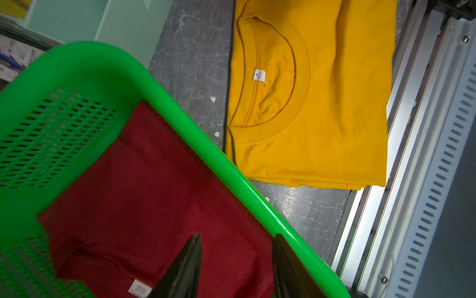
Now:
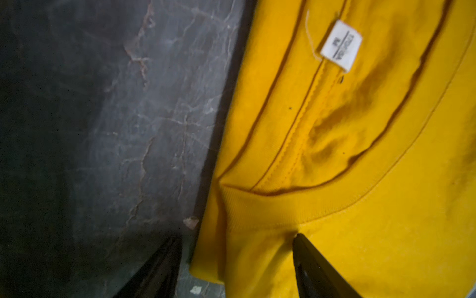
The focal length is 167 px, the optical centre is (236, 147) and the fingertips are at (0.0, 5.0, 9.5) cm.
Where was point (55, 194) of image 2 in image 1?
[168, 86]
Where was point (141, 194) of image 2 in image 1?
[195, 86]
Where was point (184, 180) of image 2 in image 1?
[209, 80]
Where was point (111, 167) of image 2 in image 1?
[186, 76]
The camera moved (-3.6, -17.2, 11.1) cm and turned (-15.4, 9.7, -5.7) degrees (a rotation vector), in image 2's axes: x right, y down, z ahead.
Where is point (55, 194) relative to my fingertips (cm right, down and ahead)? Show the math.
Match in image 1: (168, 86)
Lens distortion: small, but non-square pixels can throw off triangulation
Depth by eye ≈ 7.9 cm
Right of the camera = (x − centre x) × depth ÷ focal length = (55 − 236) × 7.9 ÷ 167 = -8.6 cm
Down from the camera = (y − centre y) × depth ÷ focal length = (194 − 147) × 7.9 ÷ 167 = 2.2 cm
Offset = (right, down, depth) − fingertips = (-8.6, 2.2, 7.9) − (0.0, 5.0, 9.5) = (-8.6, -2.8, -1.6) cm
Would the fingertips close on that exact spot? no
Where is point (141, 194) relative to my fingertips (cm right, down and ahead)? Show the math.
Match in image 1: (195, 86)
Lens distortion: small, but non-square pixels can throw off triangulation
Depth by eye ≈ 8.7 cm
Right of the camera = (x − centre x) × depth ÷ focal length = (141 − 236) × 8.7 ÷ 167 = -4.9 cm
Down from the camera = (y − centre y) × depth ÷ focal length = (194 − 147) × 8.7 ÷ 167 = 2.4 cm
Offset = (right, down, depth) − fingertips = (-4.9, 2.4, 8.7) − (0.0, 5.0, 9.5) = (-4.9, -2.6, -0.8) cm
Would the fingertips close on that exact spot? no
